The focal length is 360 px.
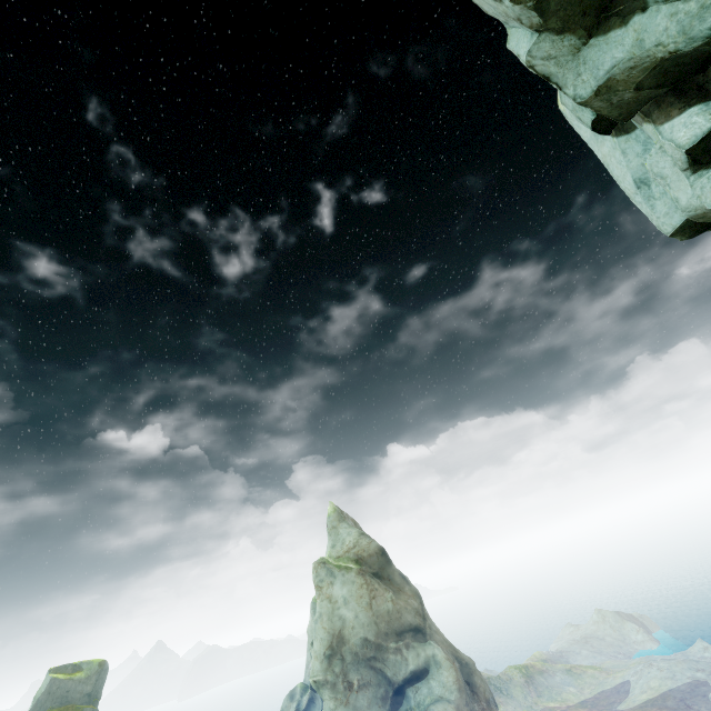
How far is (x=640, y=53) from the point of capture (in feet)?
16.3

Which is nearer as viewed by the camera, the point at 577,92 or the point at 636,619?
the point at 577,92

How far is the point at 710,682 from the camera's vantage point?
139 ft

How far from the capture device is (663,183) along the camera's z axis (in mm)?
6344

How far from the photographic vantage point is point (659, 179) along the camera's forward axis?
251 inches

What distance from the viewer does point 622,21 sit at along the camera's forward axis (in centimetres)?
496

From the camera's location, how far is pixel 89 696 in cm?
4441

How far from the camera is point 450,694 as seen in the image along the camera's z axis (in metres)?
31.8

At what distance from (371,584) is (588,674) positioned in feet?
148

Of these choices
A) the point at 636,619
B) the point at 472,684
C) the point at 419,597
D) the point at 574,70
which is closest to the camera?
the point at 574,70

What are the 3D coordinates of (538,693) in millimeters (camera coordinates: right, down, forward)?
(27727, 51325, 53938)

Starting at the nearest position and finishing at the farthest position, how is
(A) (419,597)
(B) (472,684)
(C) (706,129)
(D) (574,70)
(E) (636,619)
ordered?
(C) (706,129) → (D) (574,70) → (B) (472,684) → (A) (419,597) → (E) (636,619)

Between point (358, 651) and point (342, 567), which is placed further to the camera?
point (342, 567)

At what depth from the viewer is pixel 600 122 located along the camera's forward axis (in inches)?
282

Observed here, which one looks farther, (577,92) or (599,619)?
(599,619)

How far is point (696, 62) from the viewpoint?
16.5ft

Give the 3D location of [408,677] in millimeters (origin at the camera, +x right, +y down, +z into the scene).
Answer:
(4996, 30448, 33656)

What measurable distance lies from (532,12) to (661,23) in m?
1.67

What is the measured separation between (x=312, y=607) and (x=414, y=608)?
13.2 m

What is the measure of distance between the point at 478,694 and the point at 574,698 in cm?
3295

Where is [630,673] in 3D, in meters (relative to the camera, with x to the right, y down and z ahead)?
(38.79, 44.91, 50.16)

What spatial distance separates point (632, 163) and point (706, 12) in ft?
10.7

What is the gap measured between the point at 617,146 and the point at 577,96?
7.87 ft
